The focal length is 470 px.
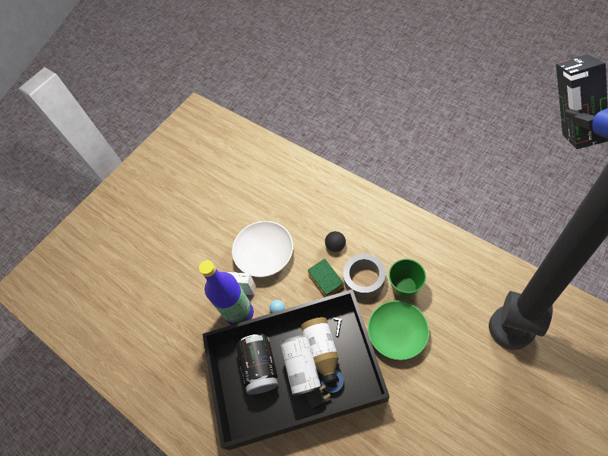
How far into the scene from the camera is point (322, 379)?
3.604 feet

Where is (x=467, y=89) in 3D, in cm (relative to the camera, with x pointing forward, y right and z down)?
(272.4, 95.1, -81.0)

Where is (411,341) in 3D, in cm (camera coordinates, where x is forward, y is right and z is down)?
(113.6, 26.2, 27.7)

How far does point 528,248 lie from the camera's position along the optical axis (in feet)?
7.275

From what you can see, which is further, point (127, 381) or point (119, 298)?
point (119, 298)

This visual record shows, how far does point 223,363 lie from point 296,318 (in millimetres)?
212

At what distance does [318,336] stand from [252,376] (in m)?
0.174

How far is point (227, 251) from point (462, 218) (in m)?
1.435

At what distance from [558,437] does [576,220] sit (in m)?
0.543

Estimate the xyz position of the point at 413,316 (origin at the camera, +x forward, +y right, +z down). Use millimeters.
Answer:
(1156, 270, 219)

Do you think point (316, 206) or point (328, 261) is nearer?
point (328, 261)

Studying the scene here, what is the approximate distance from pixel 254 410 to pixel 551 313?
0.693 metres

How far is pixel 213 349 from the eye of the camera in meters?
1.156

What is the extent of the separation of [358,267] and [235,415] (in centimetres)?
47.7

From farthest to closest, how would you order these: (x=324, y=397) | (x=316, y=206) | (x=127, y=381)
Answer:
(x=316, y=206), (x=127, y=381), (x=324, y=397)

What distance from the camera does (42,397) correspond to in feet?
6.976

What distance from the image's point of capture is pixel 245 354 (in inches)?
42.83

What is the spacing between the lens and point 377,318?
1.161 meters

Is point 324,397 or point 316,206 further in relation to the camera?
point 316,206

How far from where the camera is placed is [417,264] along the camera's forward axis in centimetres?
115.2

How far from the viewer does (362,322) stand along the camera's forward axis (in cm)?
109.9

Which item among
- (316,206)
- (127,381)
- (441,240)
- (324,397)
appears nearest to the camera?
(324,397)

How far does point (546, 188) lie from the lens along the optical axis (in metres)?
2.362
